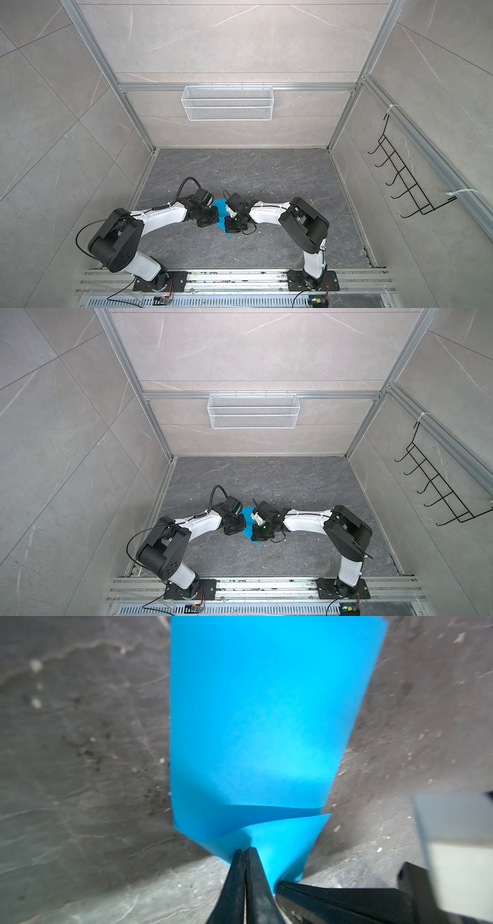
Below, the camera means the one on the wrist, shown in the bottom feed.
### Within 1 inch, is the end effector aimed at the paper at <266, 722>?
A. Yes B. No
B

